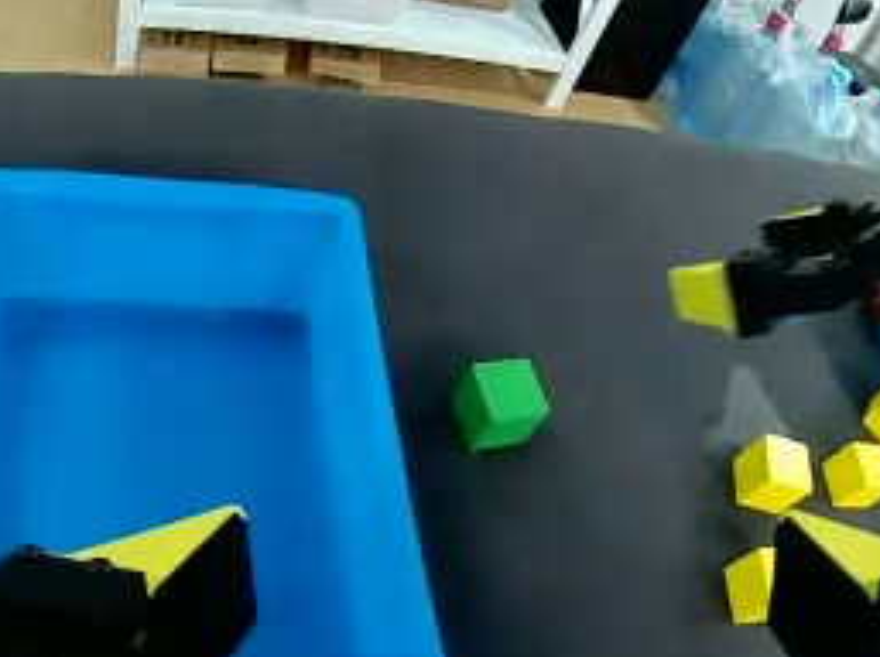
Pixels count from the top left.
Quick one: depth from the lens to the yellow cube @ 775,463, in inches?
13.6 inches
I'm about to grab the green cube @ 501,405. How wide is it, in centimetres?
4.2 centimetres
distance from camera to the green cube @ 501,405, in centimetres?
31.2 centimetres
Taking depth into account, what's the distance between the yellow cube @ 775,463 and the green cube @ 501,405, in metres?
0.151 metres
